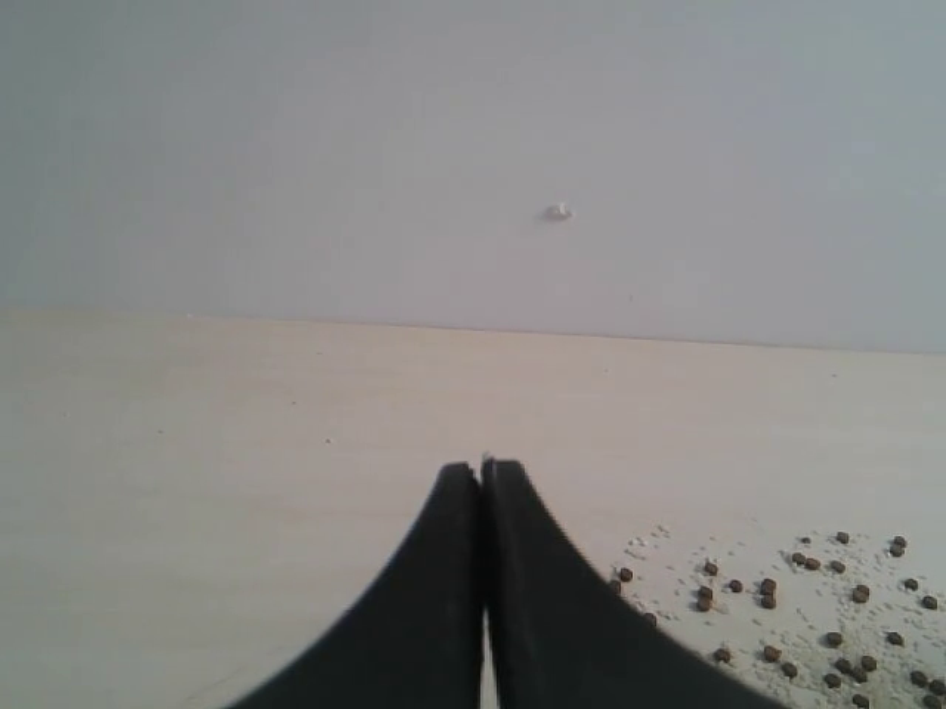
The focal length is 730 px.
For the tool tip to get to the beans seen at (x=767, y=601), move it 16.3 cm to the right, 21.6 cm down and 22.5 cm forward.
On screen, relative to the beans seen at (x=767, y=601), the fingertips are higher.
